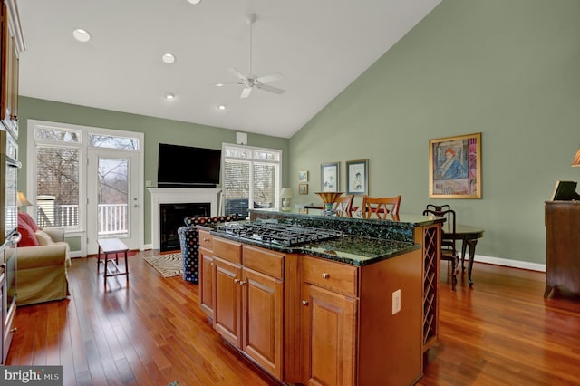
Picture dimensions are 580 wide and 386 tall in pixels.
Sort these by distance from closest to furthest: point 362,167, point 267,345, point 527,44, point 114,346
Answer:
point 267,345 < point 114,346 < point 527,44 < point 362,167

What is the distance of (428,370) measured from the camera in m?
2.04

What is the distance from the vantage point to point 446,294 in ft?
11.5

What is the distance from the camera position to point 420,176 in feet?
18.2

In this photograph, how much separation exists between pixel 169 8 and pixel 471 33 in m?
4.74

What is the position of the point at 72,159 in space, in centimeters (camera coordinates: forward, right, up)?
(526, -396, 60)

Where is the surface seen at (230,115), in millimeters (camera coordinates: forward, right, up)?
(6703, -1376, 1796)

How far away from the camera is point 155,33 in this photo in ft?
13.8

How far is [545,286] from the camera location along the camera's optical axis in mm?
3721

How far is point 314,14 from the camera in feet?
14.8

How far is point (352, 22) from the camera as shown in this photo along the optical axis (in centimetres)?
485

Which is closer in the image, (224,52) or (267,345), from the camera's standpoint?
(267,345)

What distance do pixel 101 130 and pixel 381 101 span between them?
5599mm

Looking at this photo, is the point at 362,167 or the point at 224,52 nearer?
the point at 224,52

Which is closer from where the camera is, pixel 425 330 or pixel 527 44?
pixel 425 330

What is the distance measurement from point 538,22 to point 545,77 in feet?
2.71

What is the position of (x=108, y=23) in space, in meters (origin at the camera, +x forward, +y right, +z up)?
(3.90, -2.45, 2.29)

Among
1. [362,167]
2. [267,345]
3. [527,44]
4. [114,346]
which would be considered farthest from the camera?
[362,167]

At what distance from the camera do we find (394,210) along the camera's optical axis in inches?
109

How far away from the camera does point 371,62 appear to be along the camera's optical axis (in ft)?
20.1

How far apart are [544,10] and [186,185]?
6.93 metres

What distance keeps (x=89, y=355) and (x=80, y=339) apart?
1.12 feet

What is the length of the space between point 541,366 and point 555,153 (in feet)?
11.3
